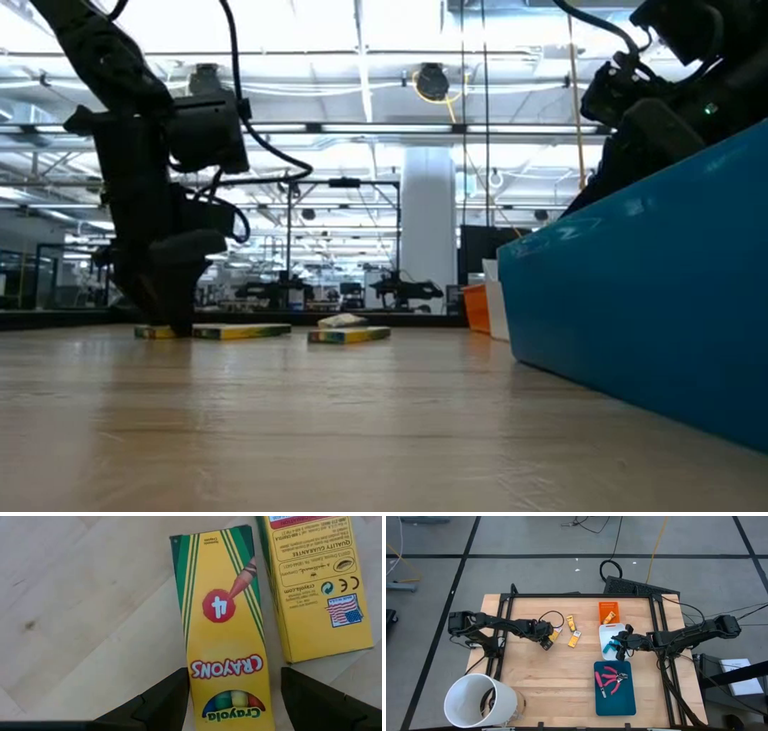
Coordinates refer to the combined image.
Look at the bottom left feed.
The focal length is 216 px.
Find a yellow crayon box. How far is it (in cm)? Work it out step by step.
Position in the image: (222, 630)
Opposite edges: (184, 639), (262, 628)
Span in the image = sqrt((262 - 184)^2 + (639 - 628)^2) = 79 px
Real span ≈ 3.4 cm
Distance from the camera = focal length * real span / span in the image = 216 * 3.4 / 79 = 9.3 cm
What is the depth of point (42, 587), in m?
0.099
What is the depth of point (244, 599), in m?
0.092
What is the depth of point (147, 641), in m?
0.101
